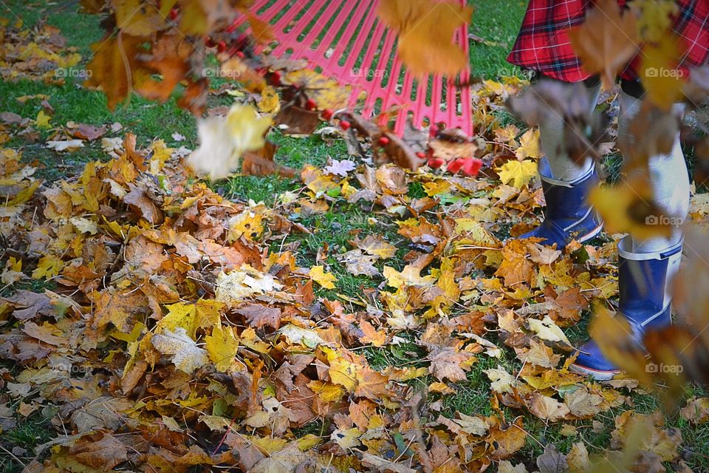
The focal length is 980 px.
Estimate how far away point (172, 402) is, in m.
1.513
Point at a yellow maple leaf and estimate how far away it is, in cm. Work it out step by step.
Location: (227, 140)
Edge pixels: (193, 168), (258, 115)
Apparent size = sqrt((258 - 193)^2 + (168 - 115)^2) = 84 px
Actual size ≈ 10.4 cm
Distance = focal length * actual size / apparent size = 980 * 10.4 / 84 = 121.3 cm
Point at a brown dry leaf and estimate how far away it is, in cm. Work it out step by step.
Location: (115, 66)
Edge pixels: (108, 107), (125, 34)
Apparent size = sqrt((125 - 108)^2 + (107 - 34)^2) = 75 px
Actual size ≈ 8.5 cm
Distance = focal length * actual size / apparent size = 980 * 8.5 / 75 = 111.1 cm
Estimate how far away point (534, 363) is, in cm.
163.4
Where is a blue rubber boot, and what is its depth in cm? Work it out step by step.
Location: (635, 301)
Edge pixels: (592, 375), (679, 241)
Apparent size = sqrt((679 - 592)^2 + (375 - 241)^2) = 160 px
Actual size ≈ 26.3 cm
Distance = focal length * actual size / apparent size = 980 * 26.3 / 160 = 161.1 cm
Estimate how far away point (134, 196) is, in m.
1.942
